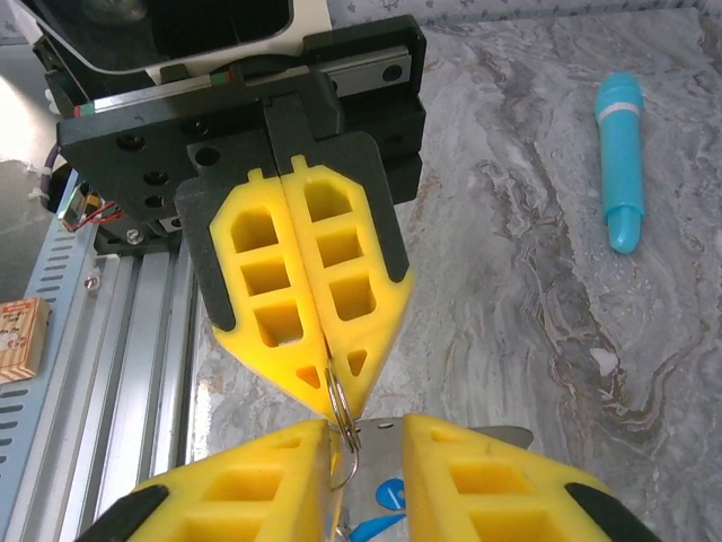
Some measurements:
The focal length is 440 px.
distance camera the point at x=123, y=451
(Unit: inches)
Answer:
I'd say 11.0 inches.
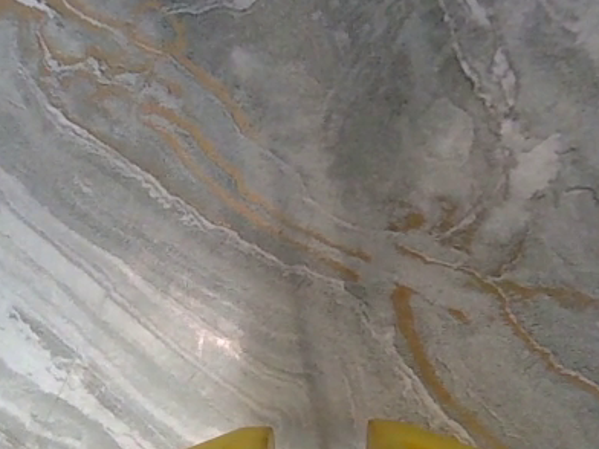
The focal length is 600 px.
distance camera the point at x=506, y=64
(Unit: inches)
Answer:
I'd say 3.3 inches.
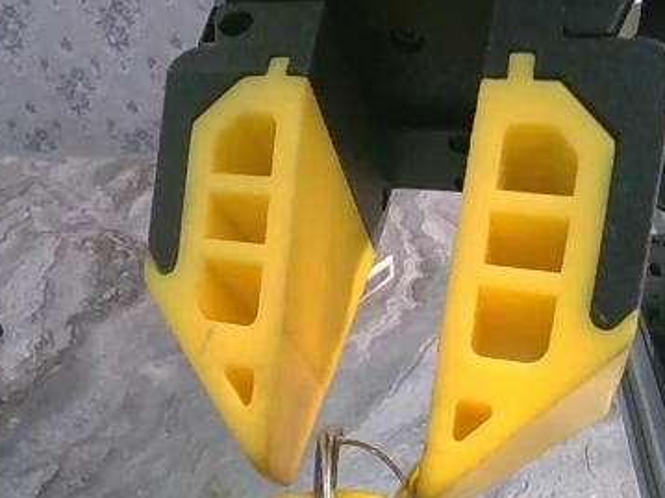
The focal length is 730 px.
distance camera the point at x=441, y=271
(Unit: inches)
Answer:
I'd say 18.8 inches.
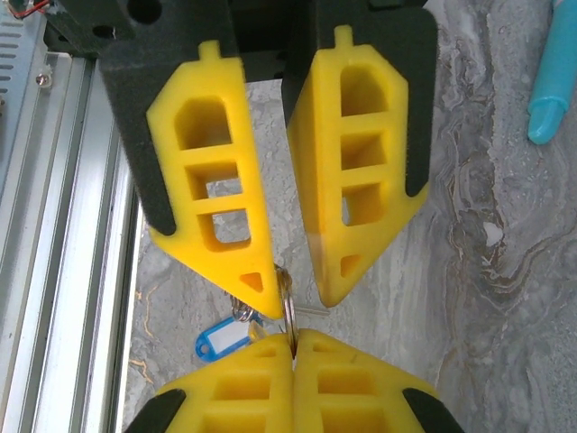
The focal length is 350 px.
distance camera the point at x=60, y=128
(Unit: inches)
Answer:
I'd say 11.0 inches.
